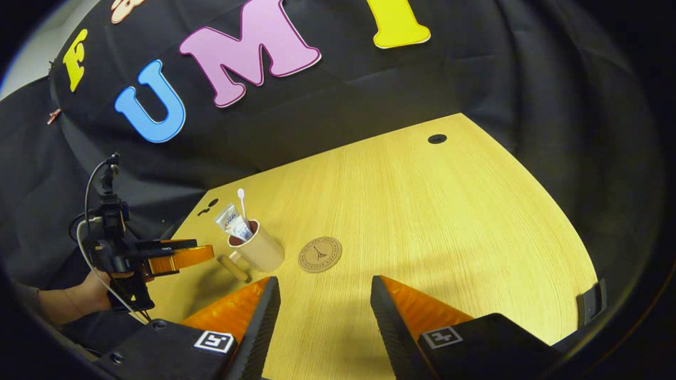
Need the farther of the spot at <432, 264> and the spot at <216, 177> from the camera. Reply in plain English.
Comparing the spot at <432, 264> with the spot at <216, 177>, the object at greater depth is the spot at <216, 177>.
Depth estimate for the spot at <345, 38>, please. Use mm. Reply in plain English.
From the lens, the spot at <345, 38> is about 479 mm away.
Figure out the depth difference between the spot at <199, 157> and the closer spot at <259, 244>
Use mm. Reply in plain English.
The front-to-back separation from the spot at <259, 244> back to the spot at <199, 157> is 397 mm.
